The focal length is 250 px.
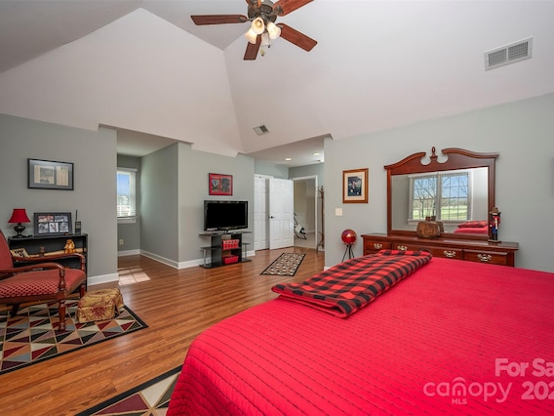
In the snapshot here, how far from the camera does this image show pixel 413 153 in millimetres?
3533

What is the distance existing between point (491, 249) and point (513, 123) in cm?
147

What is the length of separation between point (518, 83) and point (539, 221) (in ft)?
4.95

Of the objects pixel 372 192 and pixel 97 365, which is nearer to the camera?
pixel 97 365

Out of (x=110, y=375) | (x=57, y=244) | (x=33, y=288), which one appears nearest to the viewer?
(x=110, y=375)

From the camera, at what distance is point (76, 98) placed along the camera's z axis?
11.5 ft

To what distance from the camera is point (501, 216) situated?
289 cm

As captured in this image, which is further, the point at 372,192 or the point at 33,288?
the point at 372,192

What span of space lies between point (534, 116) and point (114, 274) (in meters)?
6.03

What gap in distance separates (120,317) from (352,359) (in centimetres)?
288

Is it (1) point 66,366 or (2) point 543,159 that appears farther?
(2) point 543,159

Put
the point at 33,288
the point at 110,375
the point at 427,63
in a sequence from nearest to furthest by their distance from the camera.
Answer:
the point at 110,375
the point at 33,288
the point at 427,63

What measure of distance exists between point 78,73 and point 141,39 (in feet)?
3.05

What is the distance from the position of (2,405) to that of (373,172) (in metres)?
4.37

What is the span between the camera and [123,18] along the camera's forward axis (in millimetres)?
2907

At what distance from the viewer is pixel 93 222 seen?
3989 millimetres

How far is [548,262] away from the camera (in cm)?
262

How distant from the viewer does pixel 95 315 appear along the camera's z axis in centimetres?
266

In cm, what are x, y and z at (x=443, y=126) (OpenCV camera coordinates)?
(222, -108, 327)

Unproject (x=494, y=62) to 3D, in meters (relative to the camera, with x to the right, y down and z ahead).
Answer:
(2.27, -1.51, 2.55)

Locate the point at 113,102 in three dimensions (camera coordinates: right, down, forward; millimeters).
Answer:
(-2377, -1544, 3729)

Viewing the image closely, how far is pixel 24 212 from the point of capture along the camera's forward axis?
3300 millimetres

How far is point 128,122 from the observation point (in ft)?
13.3
